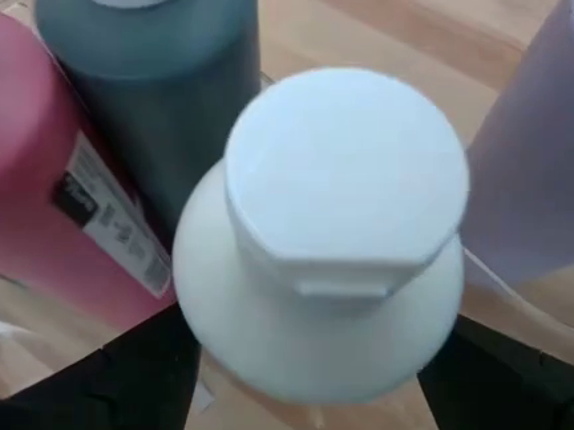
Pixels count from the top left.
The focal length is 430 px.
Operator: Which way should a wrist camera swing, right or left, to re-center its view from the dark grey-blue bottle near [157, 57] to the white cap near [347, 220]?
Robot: right
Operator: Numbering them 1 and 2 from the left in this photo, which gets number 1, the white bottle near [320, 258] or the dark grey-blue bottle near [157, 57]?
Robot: the dark grey-blue bottle
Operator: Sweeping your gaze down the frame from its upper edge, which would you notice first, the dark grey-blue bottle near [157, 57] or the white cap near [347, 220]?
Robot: the dark grey-blue bottle
